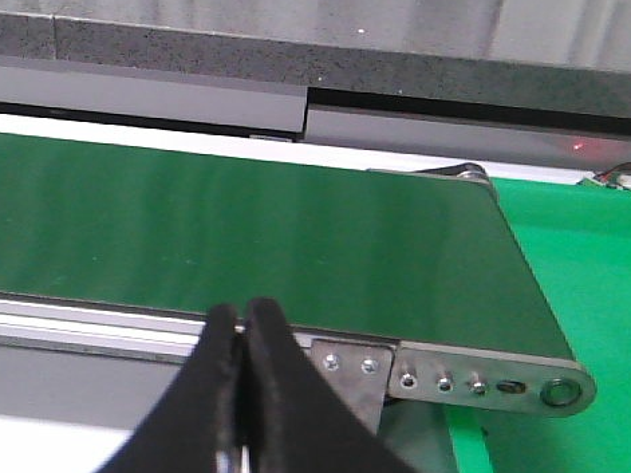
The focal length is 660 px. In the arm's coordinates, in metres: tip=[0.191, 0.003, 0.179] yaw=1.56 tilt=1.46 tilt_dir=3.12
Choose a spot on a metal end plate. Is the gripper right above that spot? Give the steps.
Metal end plate: at (442, 377)
Spot straight below the gripper: below the image
Gap right in the image: about 0.085 m
Gap up in the image: about 0.115 m
Image right, in the arm's axes = (cos(yaw), sin(yaw)) = (cos(1.56), sin(1.56)) = (0.011, 1.000)
Image up, in the arm's axes = (-sin(yaw), cos(yaw)) = (-1.000, 0.011)
Move = gap right * image right + gap up * image up = 0.085 * (0.011, 1.000) + 0.115 * (-1.000, 0.011) = (-0.114, 0.086) m
New position = tip + move = (0.191, 0.003) + (-0.114, 0.086) = (0.077, 0.089) m
Length of the move = sqrt((-0.114)^2 + 0.086^2) = 0.143 m
Lined up (within 0.02 m)? 0.143 >= 0.02, so no
